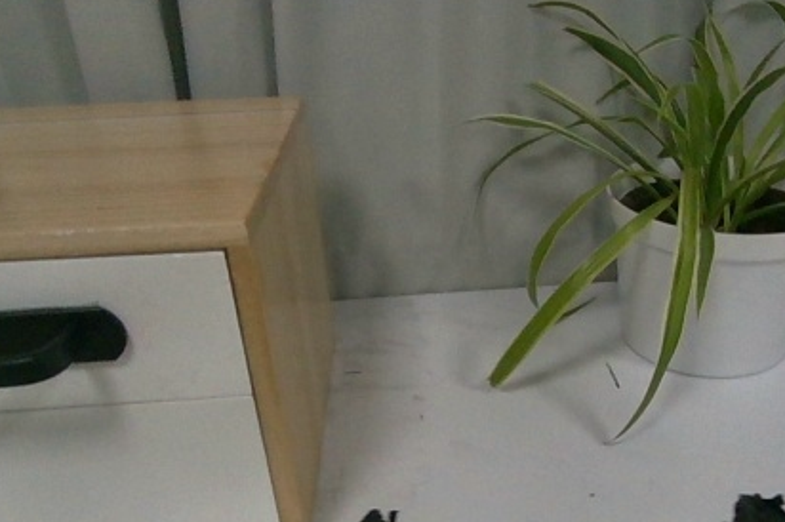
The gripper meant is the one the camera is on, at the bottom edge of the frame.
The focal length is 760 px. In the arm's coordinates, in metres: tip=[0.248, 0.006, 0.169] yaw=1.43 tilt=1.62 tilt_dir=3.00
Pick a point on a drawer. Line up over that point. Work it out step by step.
Drawer: pixel (77, 481)
Going straight down, the gripper lands: below the image
Error right in the image ~ -0.219 m
Error up in the image ~ 0.248 m
Image right, in the arm's axes = (cos(yaw), sin(yaw)) = (cos(1.43), sin(1.43)) = (0.140, 0.990)
Image up, in the arm's axes = (-sin(yaw), cos(yaw)) = (-0.990, 0.140)
Move = error right * image right + error up * image up = -0.219 * (0.140, 0.990) + 0.248 * (-0.990, 0.140) = (-0.276, -0.182) m
New position = tip + move = (0.248, 0.006) + (-0.276, -0.182) = (-0.028, -0.176) m
Distance to move = sqrt((-0.276)**2 + (-0.182)**2) = 0.331 m
Lined up already (within 0.02 m)? 0.331 >= 0.02, so no
